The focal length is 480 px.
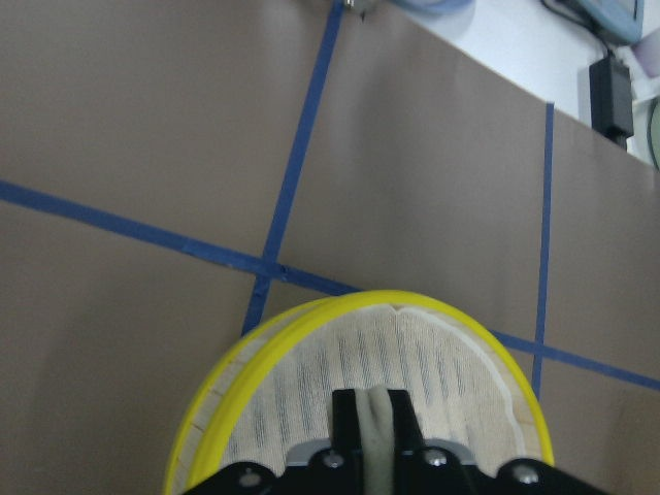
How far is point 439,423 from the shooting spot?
0.295m

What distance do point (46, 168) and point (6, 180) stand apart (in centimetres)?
1.9

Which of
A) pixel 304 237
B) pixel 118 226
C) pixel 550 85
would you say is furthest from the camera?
pixel 550 85

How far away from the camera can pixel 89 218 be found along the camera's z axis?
0.253 meters

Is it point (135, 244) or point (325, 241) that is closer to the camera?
point (135, 244)

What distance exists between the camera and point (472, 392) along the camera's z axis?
294 mm

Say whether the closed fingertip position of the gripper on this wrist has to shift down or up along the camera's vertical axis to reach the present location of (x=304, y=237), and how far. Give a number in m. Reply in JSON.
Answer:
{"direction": "up", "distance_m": 0.064}

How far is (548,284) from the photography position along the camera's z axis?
41.2 cm

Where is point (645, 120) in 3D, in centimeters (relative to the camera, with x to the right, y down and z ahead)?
(43.5, -17.7, 66.5)

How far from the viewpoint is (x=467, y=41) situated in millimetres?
518

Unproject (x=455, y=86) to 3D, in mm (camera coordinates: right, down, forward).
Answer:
(101, -135, 401)

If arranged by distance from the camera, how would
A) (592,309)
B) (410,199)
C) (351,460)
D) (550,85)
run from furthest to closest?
(550,85) > (592,309) > (410,199) > (351,460)

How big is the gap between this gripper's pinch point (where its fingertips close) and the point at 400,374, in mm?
127

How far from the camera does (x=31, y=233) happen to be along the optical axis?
0.240 m

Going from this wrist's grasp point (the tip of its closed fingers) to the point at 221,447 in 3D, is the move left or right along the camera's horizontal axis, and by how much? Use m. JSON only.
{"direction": "left", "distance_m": 0.061}

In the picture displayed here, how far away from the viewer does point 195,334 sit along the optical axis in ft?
0.877

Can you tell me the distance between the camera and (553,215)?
0.431 metres

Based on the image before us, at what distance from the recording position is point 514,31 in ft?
1.849

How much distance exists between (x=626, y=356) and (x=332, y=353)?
33.3cm

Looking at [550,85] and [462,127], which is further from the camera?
[550,85]

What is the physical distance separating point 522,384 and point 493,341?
3.2 centimetres

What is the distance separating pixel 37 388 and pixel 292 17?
0.913ft

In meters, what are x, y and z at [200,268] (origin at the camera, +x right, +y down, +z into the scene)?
(-0.077, 0.013, 0.276)

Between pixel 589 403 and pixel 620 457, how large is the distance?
2.30 inches

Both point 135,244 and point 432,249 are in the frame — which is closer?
point 135,244

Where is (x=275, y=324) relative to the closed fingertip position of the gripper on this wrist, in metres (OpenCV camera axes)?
(-0.044, -0.016, 0.097)

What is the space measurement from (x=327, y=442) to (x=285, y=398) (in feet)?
0.399
